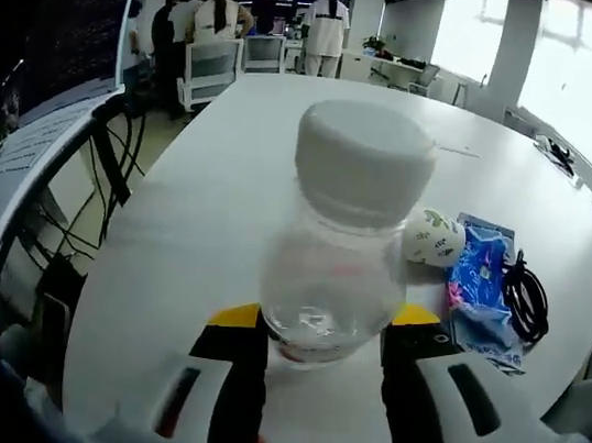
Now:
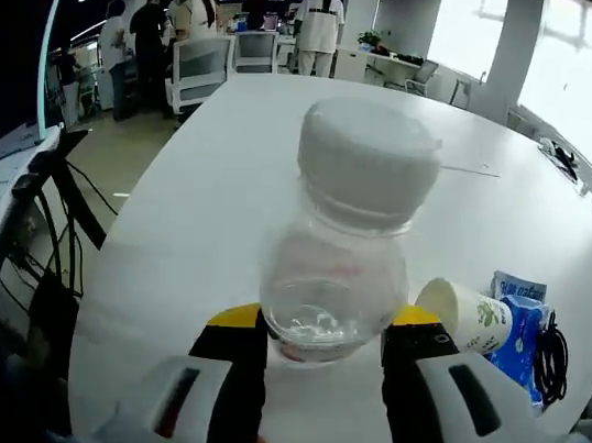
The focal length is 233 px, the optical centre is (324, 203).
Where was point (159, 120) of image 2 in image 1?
[166, 120]
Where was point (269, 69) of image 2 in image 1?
[276, 71]
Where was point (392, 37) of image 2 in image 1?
[397, 42]
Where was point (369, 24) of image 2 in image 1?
[374, 29]
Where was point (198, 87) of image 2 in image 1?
[208, 87]
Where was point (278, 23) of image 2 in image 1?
[286, 28]
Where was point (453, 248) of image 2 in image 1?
[422, 198]
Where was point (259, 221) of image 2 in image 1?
[266, 169]
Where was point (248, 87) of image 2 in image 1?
[255, 86]
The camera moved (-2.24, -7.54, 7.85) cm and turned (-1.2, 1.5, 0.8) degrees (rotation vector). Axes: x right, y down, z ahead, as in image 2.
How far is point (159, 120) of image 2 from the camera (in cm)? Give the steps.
Same point in image 1: (166, 120)
Lens distortion: too large to triangulate
Depth by eye ≈ 196.9 cm
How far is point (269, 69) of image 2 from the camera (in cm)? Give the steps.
Same point in image 1: (276, 71)
Lens distortion: too large to triangulate
Depth by eye ≈ 204.1 cm
